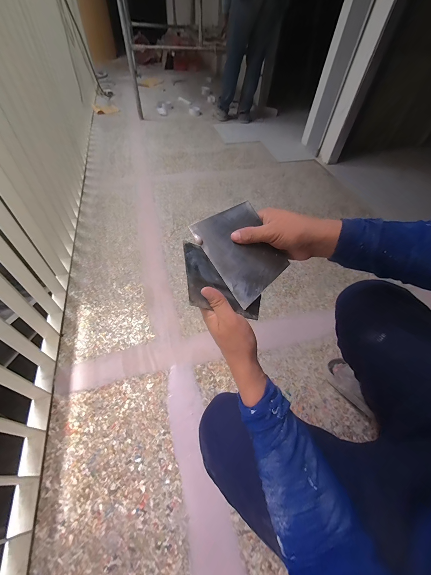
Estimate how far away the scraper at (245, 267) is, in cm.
34.9
